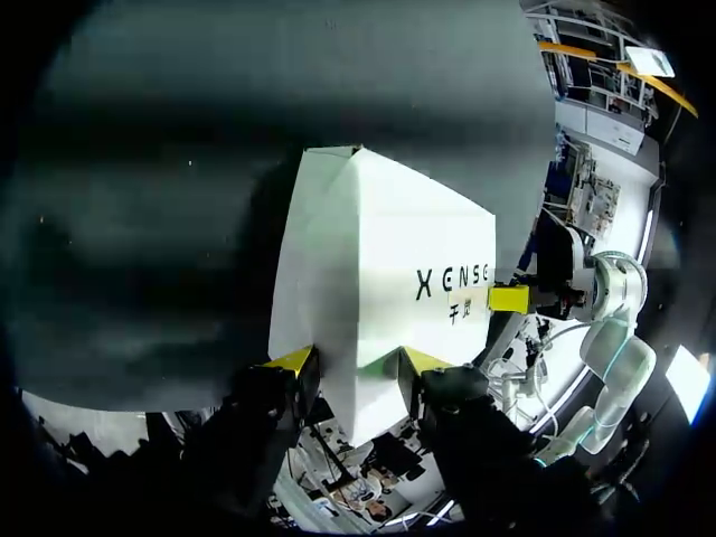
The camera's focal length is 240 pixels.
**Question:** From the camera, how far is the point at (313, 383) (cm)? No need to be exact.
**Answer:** 10cm

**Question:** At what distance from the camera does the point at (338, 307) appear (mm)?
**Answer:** 95mm

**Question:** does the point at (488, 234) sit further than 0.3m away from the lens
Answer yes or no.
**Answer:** no

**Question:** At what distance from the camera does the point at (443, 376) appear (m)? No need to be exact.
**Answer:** 0.08m

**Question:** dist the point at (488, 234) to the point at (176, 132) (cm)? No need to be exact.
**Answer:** 23cm

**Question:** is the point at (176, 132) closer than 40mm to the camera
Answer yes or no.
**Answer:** no

